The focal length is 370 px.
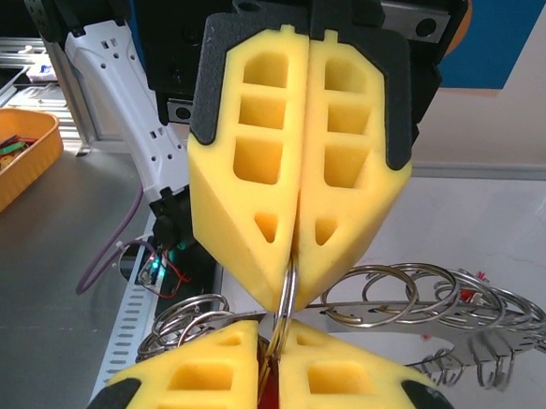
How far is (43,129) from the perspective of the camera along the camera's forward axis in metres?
0.688

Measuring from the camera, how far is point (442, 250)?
0.567m

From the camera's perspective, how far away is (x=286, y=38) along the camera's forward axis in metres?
0.090

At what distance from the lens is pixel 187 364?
0.231 ft

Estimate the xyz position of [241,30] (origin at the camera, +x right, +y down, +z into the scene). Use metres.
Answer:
(-0.008, -0.043, 0.090)

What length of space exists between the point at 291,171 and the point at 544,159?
3.070 ft

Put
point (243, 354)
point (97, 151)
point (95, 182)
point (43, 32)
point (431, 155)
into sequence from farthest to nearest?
point (431, 155), point (97, 151), point (95, 182), point (43, 32), point (243, 354)

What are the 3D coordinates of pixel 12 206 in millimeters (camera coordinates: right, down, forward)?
(-429, 3, 591)

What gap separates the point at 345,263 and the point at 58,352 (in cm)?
46.8

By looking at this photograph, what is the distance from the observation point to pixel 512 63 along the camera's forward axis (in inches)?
25.69

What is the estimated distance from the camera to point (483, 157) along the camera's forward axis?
0.798 meters

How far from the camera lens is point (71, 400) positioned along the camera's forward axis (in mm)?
391

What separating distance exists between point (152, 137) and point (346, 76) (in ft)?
1.147

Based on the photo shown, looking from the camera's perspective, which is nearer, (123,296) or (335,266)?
(335,266)

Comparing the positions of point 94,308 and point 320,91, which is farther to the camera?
point 94,308

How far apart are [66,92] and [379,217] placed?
2.373ft

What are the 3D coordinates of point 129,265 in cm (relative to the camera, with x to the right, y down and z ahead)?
(-20.6, 8.7, 52.2)

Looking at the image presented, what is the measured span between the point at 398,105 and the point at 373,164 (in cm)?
1.7

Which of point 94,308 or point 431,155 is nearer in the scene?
point 94,308

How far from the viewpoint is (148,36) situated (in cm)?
11.4

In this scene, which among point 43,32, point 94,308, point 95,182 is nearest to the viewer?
point 43,32

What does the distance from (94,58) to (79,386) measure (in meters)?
0.357

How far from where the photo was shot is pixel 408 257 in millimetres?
554
